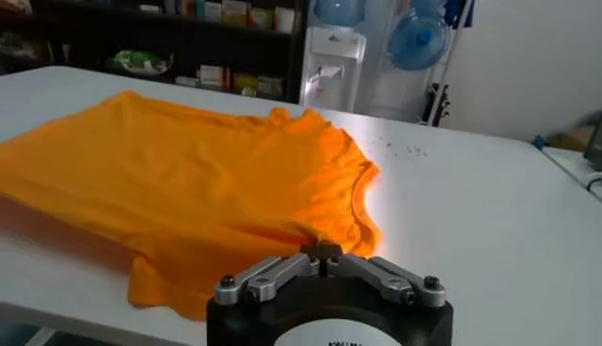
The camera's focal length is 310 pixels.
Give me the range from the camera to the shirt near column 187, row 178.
42.2 cm.
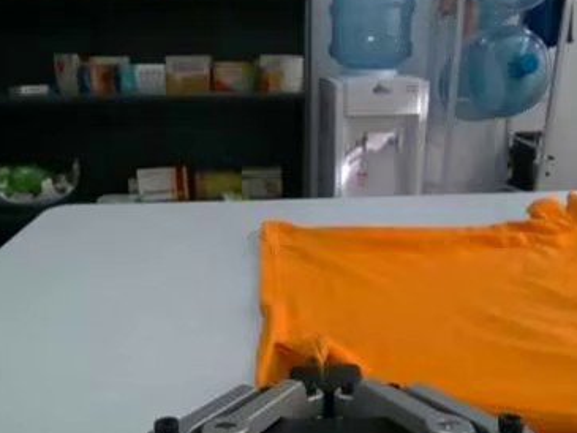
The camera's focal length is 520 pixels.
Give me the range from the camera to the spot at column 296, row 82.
167.2 cm.
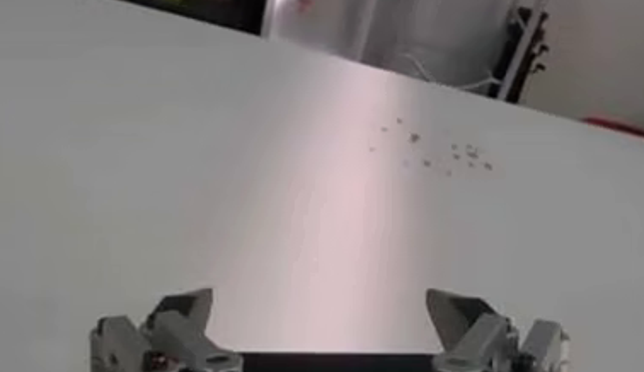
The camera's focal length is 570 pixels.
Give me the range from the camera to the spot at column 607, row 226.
47.2 cm.
